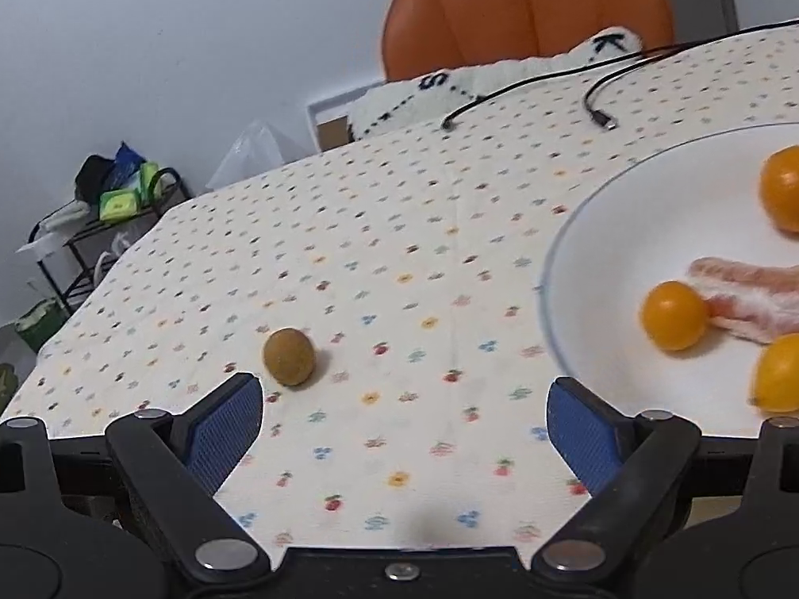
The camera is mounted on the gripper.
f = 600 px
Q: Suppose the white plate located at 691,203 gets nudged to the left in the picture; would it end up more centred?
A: yes
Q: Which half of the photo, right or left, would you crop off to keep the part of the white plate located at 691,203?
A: left
